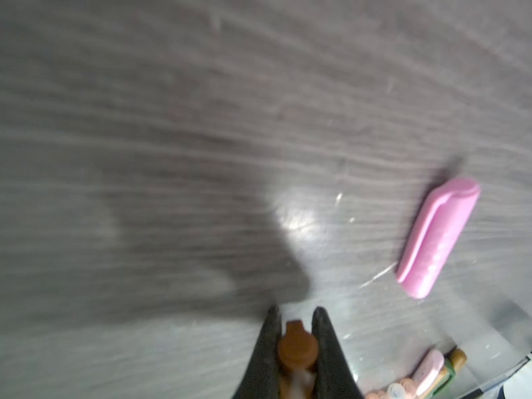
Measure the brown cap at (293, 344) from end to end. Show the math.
True size: about 1.3 cm
Opposite edges: (277, 346), (317, 343)
Size in pixels = sqrt((317 - 277)^2 + (346 - 343)^2) = 40 px
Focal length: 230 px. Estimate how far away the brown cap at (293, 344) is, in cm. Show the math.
Depth = focal length * true size / size in pixels = 230 * 1.3 / 40 = 7.5 cm
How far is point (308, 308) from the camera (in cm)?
10.4
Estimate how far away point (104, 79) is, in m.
0.042
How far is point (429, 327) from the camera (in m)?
0.182
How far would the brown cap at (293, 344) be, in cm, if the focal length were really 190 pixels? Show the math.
Depth = focal length * true size / size in pixels = 190 * 1.3 / 40 = 6.2 cm
